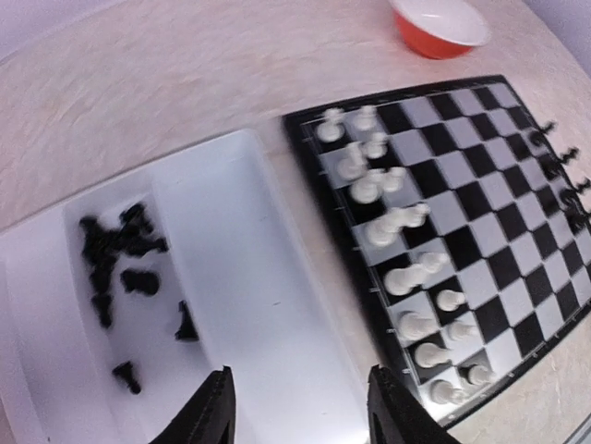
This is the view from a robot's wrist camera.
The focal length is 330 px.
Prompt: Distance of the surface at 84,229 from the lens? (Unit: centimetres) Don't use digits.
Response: Twenty-two centimetres.

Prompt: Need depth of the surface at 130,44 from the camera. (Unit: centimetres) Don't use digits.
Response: Thirty-one centimetres.

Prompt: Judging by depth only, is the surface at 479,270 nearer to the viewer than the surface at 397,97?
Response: Yes.

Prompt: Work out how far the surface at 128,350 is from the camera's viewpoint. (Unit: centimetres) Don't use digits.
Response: Twenty-one centimetres.

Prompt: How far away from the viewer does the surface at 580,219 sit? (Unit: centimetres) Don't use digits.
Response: Twenty-five centimetres.

